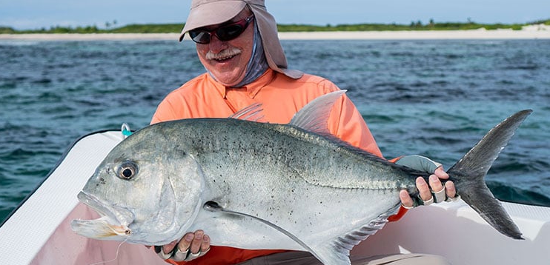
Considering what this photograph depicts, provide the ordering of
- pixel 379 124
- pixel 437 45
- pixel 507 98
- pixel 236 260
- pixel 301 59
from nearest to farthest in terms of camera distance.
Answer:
1. pixel 236 260
2. pixel 379 124
3. pixel 507 98
4. pixel 301 59
5. pixel 437 45

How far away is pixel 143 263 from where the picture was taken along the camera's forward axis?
3819 mm

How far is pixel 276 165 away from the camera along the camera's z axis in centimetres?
231

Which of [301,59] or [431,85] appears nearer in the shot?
[431,85]

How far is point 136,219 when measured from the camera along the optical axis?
219 centimetres

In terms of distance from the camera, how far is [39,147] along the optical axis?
931 centimetres

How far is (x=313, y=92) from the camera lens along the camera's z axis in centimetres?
337

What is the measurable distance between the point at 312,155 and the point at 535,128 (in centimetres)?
992

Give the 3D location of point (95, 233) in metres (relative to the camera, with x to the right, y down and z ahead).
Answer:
(-0.66, 0.37, 2.21)

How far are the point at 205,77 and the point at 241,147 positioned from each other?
3.99 ft

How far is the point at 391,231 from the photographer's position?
3.79 m

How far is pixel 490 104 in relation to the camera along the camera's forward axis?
46.0 ft

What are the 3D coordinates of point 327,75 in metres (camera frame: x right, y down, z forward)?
(1.78, -1.93, 20.36)

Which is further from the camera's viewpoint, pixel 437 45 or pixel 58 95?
pixel 437 45

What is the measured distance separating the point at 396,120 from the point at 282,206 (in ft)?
32.7

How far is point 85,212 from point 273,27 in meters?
1.56

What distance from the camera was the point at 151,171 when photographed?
222 centimetres

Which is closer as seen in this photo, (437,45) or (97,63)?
(97,63)

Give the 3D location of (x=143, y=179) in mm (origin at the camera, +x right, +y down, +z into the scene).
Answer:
(-486, 174, 2210)

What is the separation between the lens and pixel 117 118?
39.6 feet

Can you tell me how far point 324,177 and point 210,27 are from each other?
1.13 meters

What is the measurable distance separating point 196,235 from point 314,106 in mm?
710

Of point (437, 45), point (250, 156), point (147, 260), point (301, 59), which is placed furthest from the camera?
point (437, 45)
